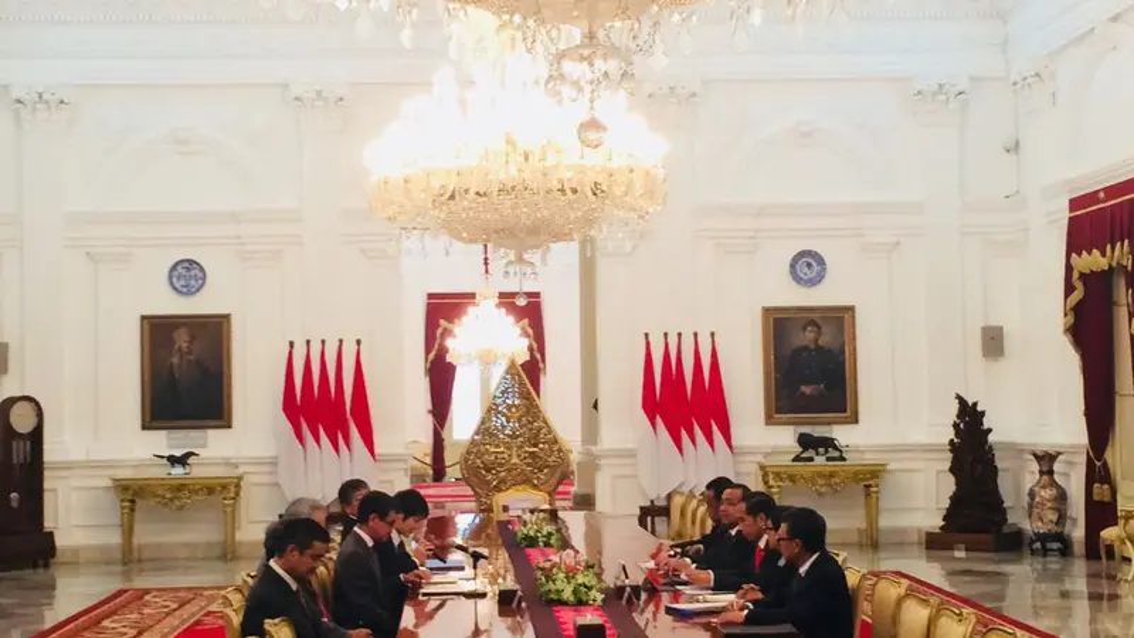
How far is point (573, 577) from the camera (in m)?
6.04
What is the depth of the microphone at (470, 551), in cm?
770.3
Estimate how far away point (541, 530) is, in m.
8.07
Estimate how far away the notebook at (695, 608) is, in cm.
600.4
